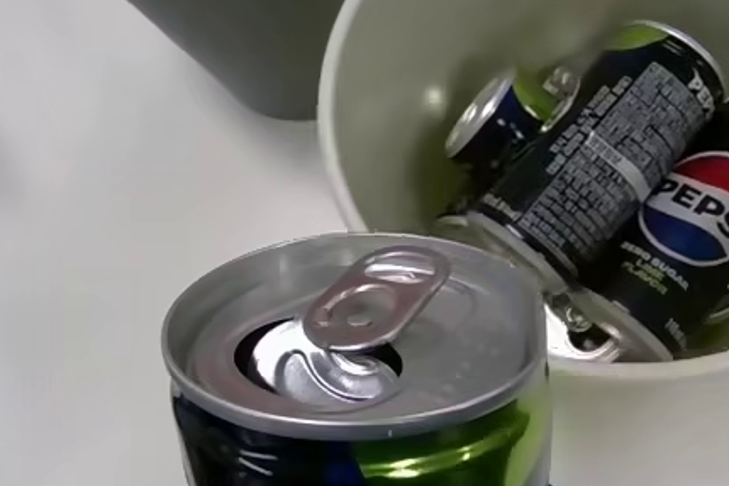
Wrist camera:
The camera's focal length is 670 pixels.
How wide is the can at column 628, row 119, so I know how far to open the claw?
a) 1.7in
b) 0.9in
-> a
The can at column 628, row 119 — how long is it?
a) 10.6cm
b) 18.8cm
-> a
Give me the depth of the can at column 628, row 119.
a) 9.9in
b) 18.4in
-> a
